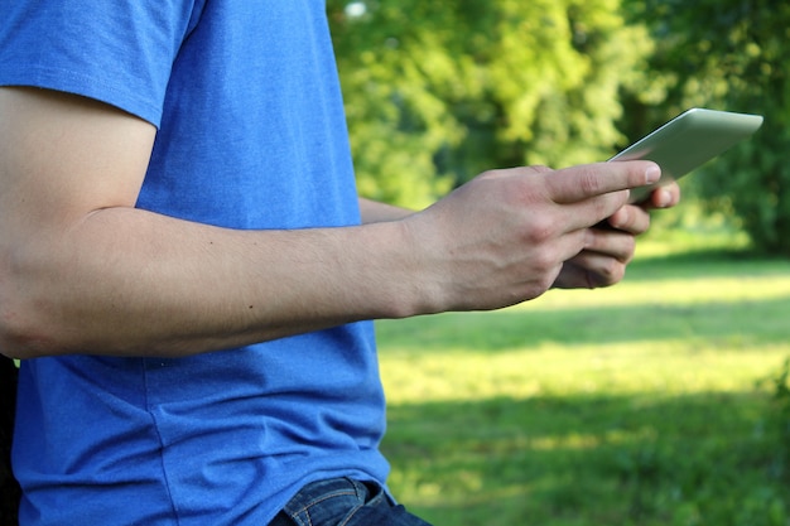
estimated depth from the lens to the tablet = 1.13 meters.
